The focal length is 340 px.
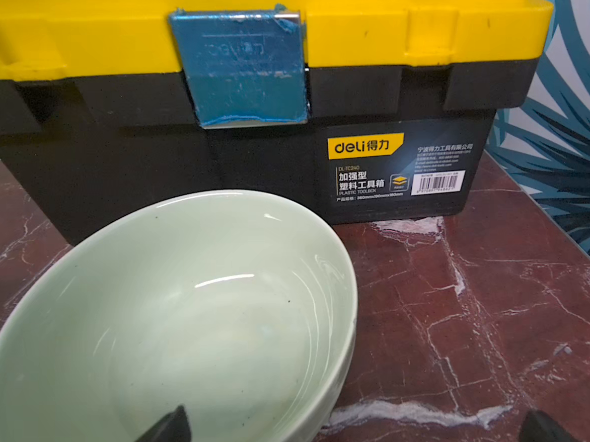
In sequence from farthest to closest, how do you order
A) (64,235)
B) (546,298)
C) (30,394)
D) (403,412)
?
(64,235) → (546,298) → (403,412) → (30,394)

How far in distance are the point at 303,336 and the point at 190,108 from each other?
143mm

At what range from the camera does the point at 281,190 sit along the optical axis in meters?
0.264

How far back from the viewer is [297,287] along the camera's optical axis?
0.728ft

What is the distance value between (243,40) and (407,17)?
0.087 m

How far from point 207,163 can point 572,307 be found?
271 mm

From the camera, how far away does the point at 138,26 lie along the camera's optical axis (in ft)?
0.610

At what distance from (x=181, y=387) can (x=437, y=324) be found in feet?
0.529

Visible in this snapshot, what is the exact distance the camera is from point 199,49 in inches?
7.47

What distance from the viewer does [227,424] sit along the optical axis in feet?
0.612

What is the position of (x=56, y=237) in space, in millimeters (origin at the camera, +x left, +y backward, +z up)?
(194, -322, -14)

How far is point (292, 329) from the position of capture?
216 millimetres

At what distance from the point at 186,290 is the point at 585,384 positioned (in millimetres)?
251

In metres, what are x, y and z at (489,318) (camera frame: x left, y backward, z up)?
(-0.133, -0.212, -0.063)

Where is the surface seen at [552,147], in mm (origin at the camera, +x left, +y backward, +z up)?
(-276, -326, 75)

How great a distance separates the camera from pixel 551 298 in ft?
0.706

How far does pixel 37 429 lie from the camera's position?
5.81 inches

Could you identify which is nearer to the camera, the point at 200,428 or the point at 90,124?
the point at 200,428

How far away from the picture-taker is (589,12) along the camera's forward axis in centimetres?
26.8

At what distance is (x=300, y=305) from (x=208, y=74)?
137mm

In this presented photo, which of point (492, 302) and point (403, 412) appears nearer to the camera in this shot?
point (403, 412)

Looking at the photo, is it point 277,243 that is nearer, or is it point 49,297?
point 49,297

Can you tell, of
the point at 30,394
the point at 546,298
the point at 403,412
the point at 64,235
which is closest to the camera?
the point at 30,394
